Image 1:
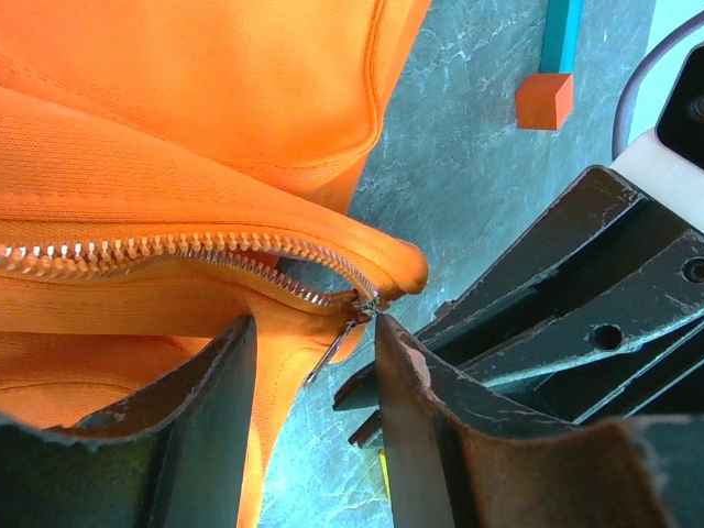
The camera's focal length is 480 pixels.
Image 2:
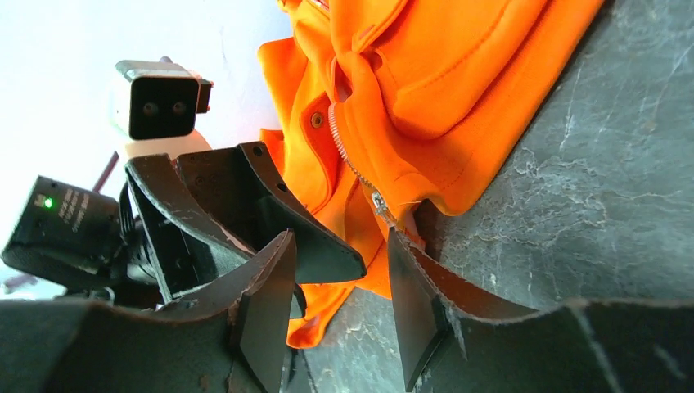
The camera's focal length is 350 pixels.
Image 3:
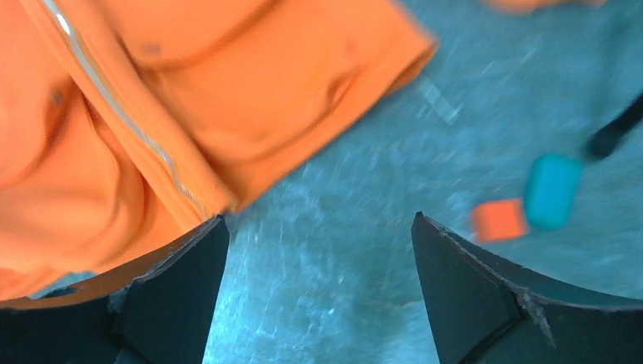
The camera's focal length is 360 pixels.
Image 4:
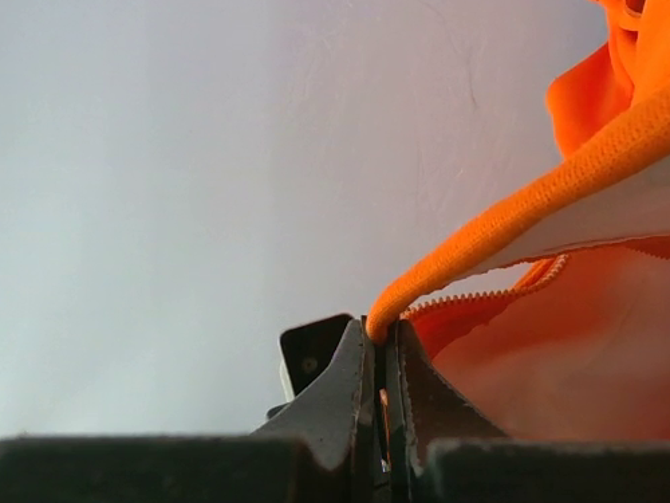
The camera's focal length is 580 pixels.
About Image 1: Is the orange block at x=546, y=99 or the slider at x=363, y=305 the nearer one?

the slider

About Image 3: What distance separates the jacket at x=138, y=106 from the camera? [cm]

28.4 centimetres

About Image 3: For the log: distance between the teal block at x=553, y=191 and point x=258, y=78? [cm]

24.7 centimetres

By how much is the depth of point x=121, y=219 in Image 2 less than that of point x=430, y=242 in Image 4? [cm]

49.4 centimetres

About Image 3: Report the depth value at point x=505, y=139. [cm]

28.4 centimetres

